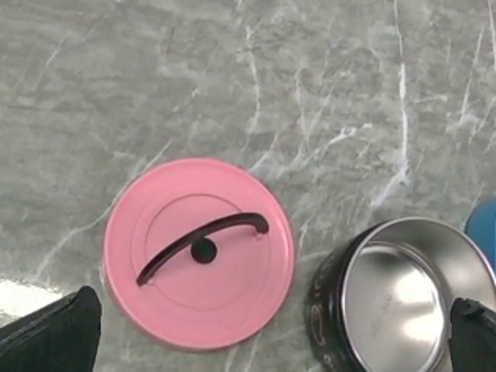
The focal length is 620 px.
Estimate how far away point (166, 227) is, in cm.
38.4
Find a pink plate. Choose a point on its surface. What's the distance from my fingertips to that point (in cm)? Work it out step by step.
Where the fingertips would meet: pixel (272, 309), depth ≈ 14.9 cm
Pink plate: pixel (199, 254), depth ≈ 38.7 cm
Forward = object depth - fingertip depth = 38.7 - 14.9 = 23.8 cm
Right of the fingertips ≈ -5.5 cm
Down from the fingertips ≈ -0.6 cm
Total distance = √(forward² + right² + down²) = √(23.8² + (-5.5)² + (-0.6)²) = 24.4 cm
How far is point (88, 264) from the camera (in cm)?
38.0
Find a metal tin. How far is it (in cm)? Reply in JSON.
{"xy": [384, 290], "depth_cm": 44.1}
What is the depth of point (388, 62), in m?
0.497
